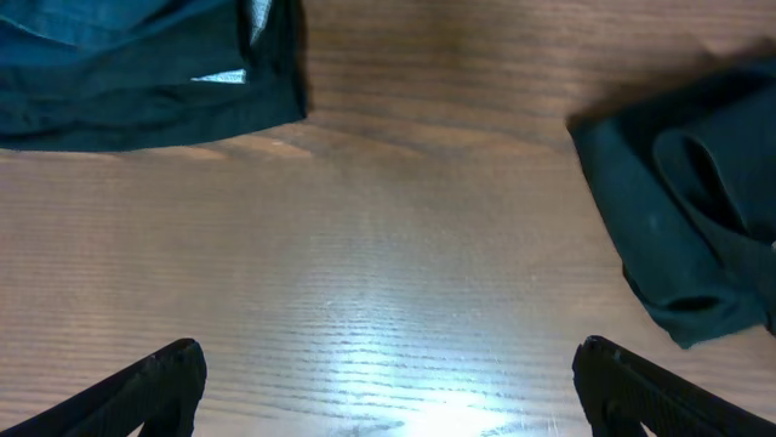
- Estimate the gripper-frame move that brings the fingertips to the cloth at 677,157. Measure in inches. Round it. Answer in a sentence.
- You'd move 7 in right, 0 in up and 6 in forward.
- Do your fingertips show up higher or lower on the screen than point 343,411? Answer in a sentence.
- The fingertips are higher in the camera image.
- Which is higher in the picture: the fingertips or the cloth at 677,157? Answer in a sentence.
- In the picture, the cloth at 677,157 appears higher than the fingertips.
